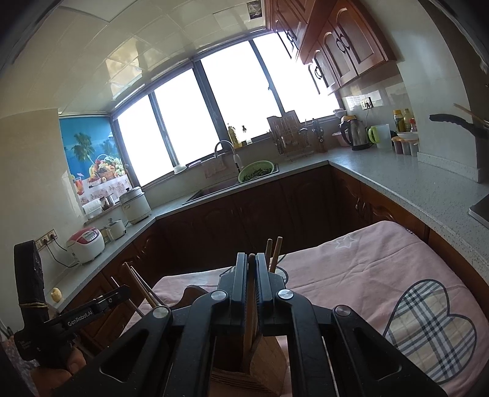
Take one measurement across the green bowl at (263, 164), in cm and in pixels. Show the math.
Actual size ~ 31.1 cm
Edges: (238, 176), (273, 164)
Size in the image = sqrt((273 - 238)**2 + (176 - 164)**2) = 37 px
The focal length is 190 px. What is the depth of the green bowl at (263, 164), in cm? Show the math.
Depth = focal length * actual size / size in the image = 190 * 31.1 / 37 = 159.7 cm
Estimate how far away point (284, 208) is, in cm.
133.2
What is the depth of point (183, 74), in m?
1.565
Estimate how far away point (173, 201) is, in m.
1.811
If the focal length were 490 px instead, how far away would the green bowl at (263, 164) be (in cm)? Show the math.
Depth = focal length * actual size / size in the image = 490 * 31.1 / 37 = 411.9 cm
